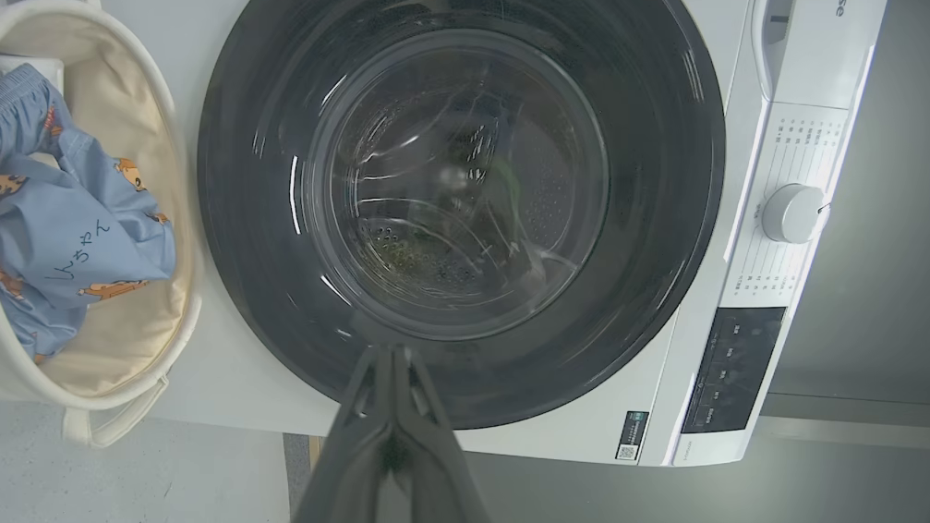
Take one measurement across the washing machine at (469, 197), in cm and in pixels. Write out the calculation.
Physical size ≈ 59.0 cm
Edges: (195, 171), (819, 232)
Apparent size = √((819 − 195)² + (232 − 171)²) = 627 px
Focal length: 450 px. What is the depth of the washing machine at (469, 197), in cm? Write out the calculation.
Distance = focal length × physical size / apparent size = 450 × 59.0 / 627 = 42.3 cm
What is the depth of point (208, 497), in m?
0.949
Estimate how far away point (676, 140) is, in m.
0.379
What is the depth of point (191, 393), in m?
0.584
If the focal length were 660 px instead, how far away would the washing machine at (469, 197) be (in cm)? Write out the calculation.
Distance = focal length × physical size / apparent size = 660 × 59.0 / 627 = 62.1 cm
